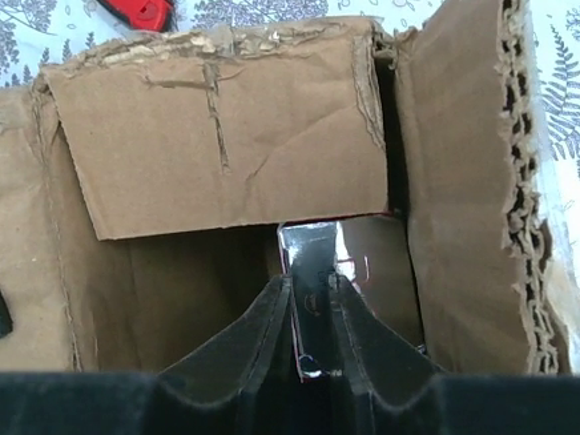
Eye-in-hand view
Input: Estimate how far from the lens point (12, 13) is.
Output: Around 396 mm.
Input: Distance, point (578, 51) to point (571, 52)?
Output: They're about 4 mm apart.
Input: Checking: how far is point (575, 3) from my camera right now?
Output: About 312 mm.
